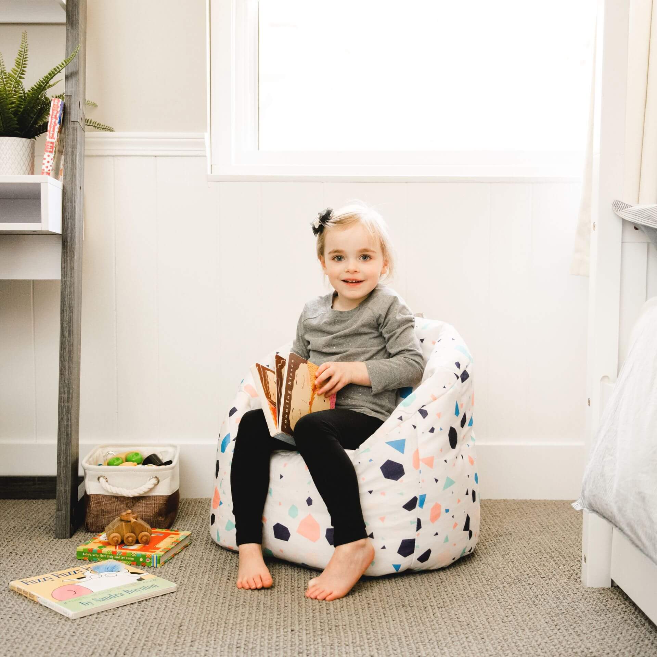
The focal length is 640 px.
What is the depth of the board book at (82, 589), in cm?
121.7
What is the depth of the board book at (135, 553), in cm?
137.8
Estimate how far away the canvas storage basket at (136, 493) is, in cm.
155.2
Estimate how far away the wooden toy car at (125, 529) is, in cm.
142.5
